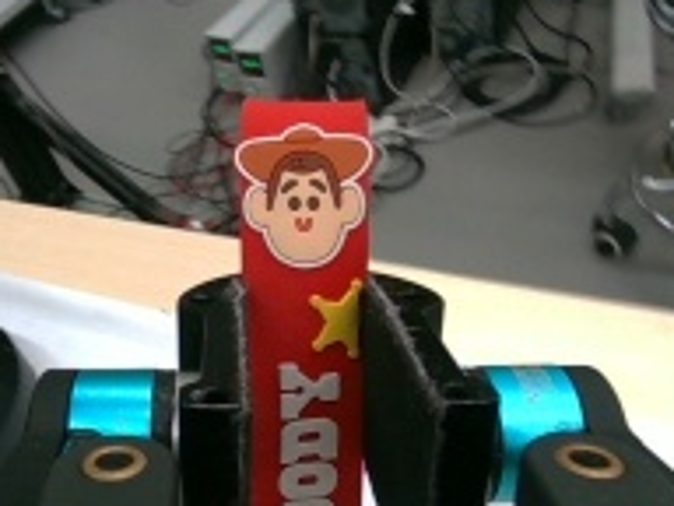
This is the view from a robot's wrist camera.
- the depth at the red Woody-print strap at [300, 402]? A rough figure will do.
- About 10 centimetres.
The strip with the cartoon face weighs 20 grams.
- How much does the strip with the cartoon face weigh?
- It weighs 20 grams.
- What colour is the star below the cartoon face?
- The star is yellow.
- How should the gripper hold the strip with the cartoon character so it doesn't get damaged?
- Hold it gently by its flat sides, with just enough pressure to stop it slipping and without creasing it.
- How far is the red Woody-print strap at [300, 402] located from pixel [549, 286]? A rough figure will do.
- They're about 122 centimetres apart.
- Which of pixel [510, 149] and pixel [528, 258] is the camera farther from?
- Pixel [510, 149], I'd say.
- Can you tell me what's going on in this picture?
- A black and blue gripper has a red strip with a cartoon cowboy face between its jaws, above a light wooden table, with cables and equipment on the grey floor behind.
